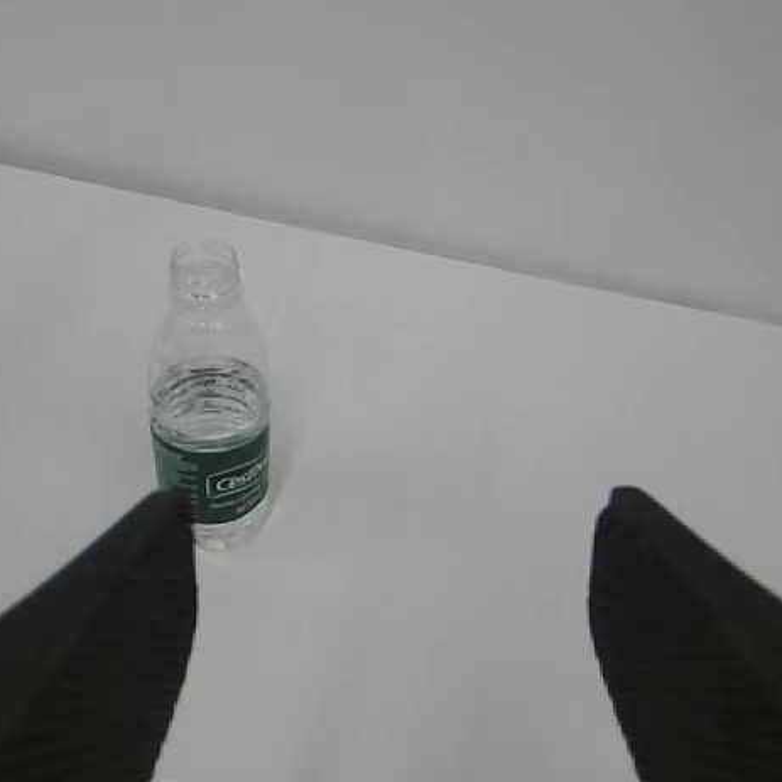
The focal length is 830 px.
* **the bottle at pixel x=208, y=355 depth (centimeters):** 38.4
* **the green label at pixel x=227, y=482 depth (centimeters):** 41.6
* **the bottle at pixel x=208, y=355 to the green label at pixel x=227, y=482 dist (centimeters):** 7.1
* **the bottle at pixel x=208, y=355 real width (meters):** 0.056
